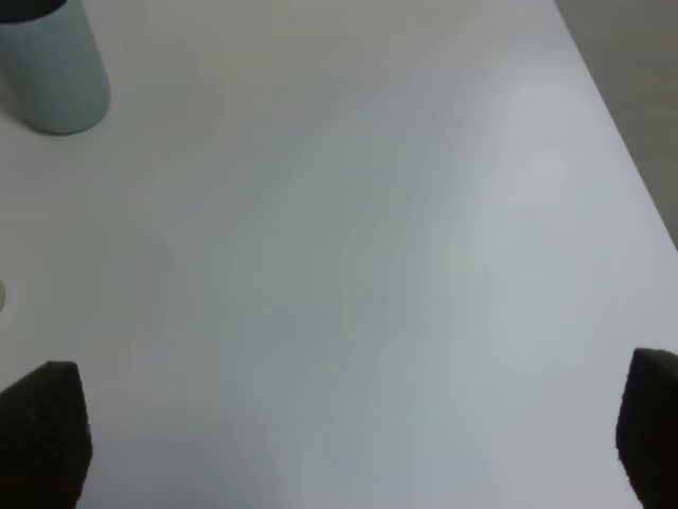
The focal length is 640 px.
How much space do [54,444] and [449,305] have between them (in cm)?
30.1

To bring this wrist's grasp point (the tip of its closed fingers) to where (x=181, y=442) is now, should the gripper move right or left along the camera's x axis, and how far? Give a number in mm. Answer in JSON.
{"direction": "left", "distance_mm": 83}

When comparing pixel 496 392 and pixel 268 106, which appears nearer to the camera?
pixel 496 392

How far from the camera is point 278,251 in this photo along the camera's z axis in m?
0.410

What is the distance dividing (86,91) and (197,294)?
18.6cm

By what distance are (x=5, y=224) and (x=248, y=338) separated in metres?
0.183

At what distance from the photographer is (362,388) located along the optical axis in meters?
0.349

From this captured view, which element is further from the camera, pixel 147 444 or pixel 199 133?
pixel 199 133

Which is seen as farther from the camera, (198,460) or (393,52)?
(393,52)

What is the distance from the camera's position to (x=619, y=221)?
443 mm

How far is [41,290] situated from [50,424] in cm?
31.0

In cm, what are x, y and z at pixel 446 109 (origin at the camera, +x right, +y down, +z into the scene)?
(8.3, -11.5, 51.0)

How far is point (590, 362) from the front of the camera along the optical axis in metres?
0.367

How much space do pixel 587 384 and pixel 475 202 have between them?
14.7 cm

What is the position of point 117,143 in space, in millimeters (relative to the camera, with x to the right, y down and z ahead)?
(-162, -81, 471)

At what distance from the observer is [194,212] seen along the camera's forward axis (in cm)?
43.2

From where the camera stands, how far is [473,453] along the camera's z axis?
33.0 centimetres

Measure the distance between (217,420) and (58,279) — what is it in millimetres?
139

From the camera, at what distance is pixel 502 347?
36.9 cm

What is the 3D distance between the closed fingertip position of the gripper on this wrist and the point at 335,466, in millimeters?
216

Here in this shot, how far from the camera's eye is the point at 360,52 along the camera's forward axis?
1.813 feet

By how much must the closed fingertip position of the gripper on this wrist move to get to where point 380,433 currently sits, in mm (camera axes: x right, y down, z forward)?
(18, 62, 214)

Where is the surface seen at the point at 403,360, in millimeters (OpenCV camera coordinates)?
(35, 59, 361)

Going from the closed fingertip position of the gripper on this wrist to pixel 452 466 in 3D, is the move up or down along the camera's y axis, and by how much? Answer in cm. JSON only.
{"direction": "down", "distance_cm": 7.6}

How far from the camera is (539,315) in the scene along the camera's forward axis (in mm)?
384
